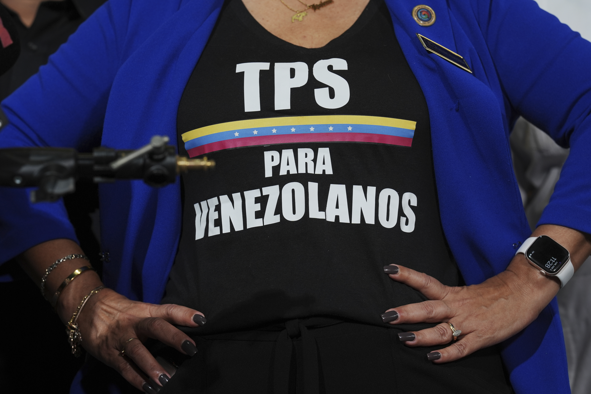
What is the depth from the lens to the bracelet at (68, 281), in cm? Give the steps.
Edges: (51, 304), (90, 266)
Real size across the view ~ 6.2 cm
Size in pixels = sqrt((90 - 51)**2 + (304 - 266)**2) = 54 px
Focal length ~ 2210 px
Distance from the camera = focal length * real size / size in pixels = 2210 * 6.2 / 54 = 253.7 cm
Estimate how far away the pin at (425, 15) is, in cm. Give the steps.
Edges: (412, 15), (435, 15)
Real size across the view ~ 2.6 cm
Size in pixels = 435 - 412 = 23 px
Distance from the camera = focal length * real size / size in pixels = 2210 * 2.6 / 23 = 249.8 cm
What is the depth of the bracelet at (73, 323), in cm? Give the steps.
Edges: (101, 285), (76, 357)
Real size across the view ~ 8.5 cm
Size in pixels = sqrt((101 - 76)**2 + (357 - 285)**2) = 76 px
Distance from the camera = focal length * real size / size in pixels = 2210 * 8.5 / 76 = 247.2 cm
